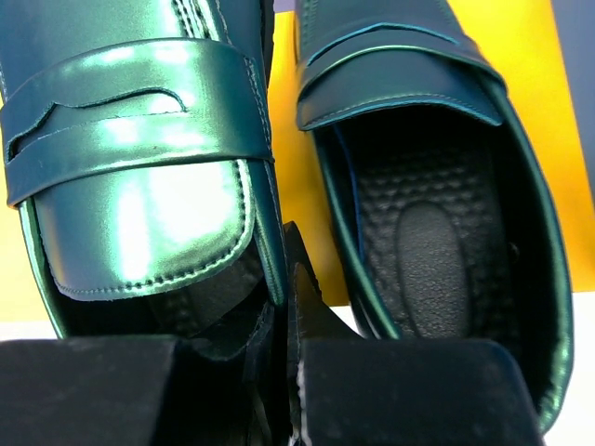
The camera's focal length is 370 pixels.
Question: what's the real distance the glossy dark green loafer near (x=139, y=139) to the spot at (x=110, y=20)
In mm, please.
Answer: 32 mm

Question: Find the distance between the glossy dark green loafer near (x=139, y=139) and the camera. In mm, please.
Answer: 89 mm

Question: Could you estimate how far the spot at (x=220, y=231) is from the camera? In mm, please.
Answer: 96 mm

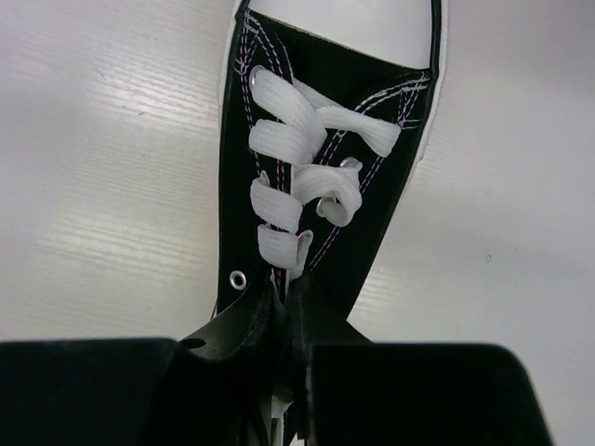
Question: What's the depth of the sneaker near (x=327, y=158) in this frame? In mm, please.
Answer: 135 mm

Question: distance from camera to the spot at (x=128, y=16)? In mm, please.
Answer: 205 mm

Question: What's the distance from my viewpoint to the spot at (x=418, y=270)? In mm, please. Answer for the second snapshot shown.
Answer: 255 mm

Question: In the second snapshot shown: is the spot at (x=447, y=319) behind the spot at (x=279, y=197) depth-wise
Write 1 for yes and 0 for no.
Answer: 1

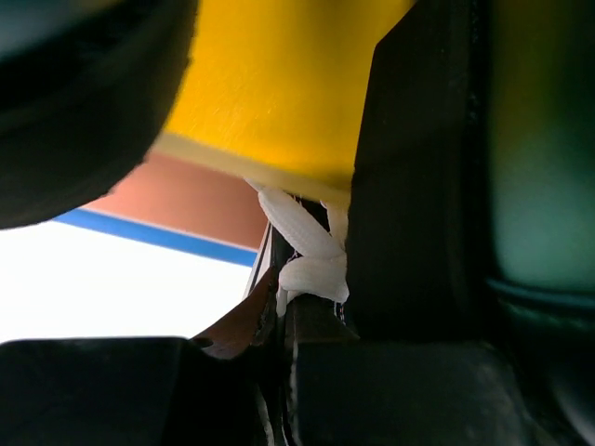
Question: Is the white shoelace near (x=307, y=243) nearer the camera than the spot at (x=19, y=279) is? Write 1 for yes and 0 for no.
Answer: 1

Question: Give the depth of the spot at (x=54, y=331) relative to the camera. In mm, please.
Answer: 283 mm

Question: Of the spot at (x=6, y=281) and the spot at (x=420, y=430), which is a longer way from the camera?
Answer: the spot at (x=6, y=281)

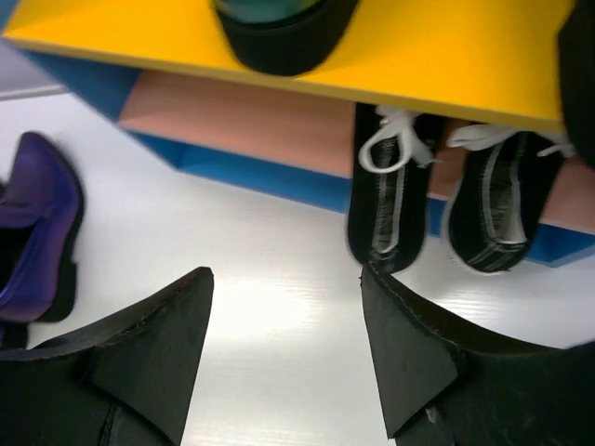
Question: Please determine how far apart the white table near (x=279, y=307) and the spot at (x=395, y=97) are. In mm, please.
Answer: 319 mm

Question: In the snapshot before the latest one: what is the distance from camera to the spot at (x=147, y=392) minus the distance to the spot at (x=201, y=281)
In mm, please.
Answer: -300 mm

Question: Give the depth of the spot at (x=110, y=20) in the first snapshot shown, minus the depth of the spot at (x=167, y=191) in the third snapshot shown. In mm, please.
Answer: -105 mm

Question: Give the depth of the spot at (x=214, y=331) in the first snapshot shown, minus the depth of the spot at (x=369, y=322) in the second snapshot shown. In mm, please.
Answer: -177 mm

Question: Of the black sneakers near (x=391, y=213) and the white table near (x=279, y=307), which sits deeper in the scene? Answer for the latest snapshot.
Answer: the white table

